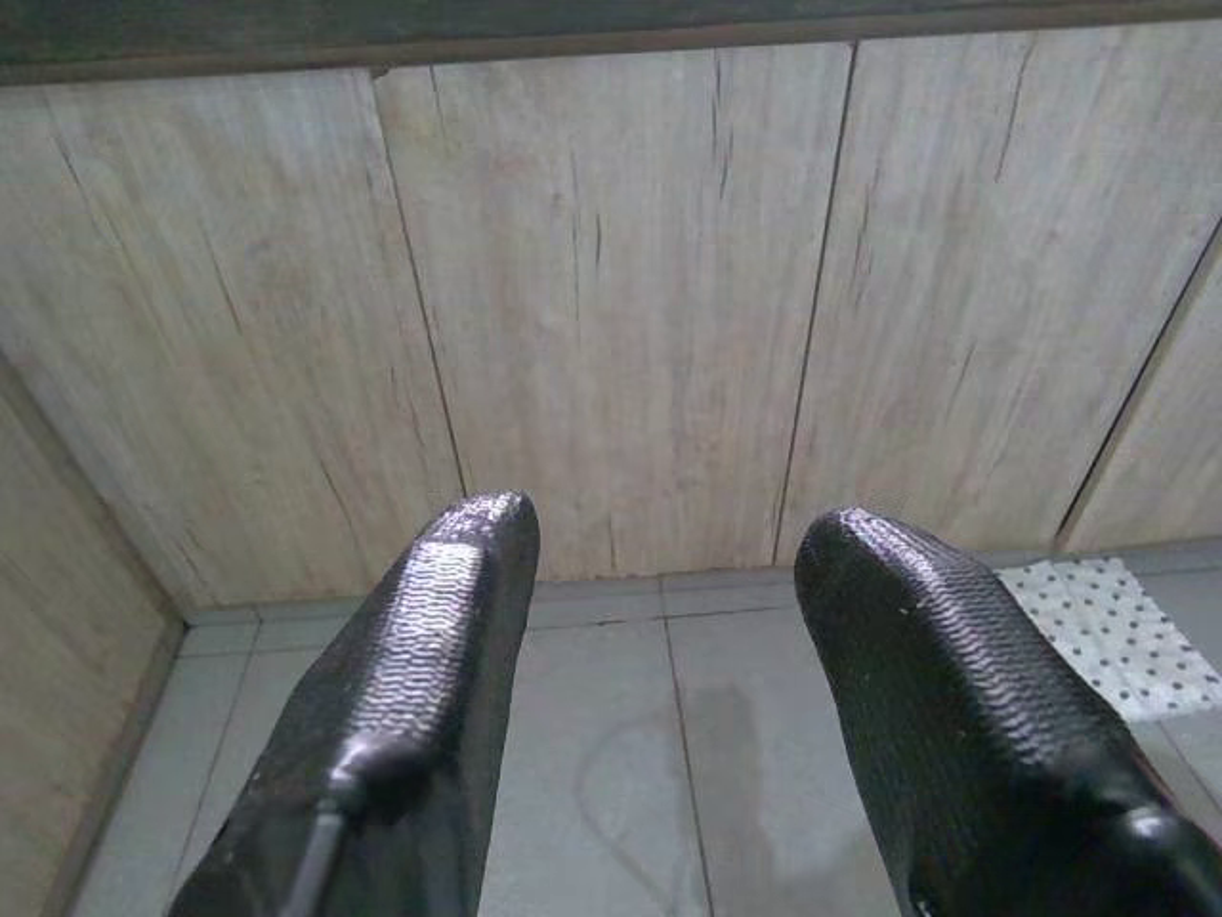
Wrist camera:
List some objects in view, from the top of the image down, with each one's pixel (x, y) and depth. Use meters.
1. wooden cabinet: [1018, 220]; 0.709 m
2. wooden cabinet: [615, 256]; 0.693 m
3. wooden cabinet: [207, 289]; 0.682 m
4. wooden cabinet: [1159, 474]; 0.952 m
5. white polka dot mat: [1095, 614]; 1.012 m
6. wooden cabinet: [88, 639]; 0.808 m

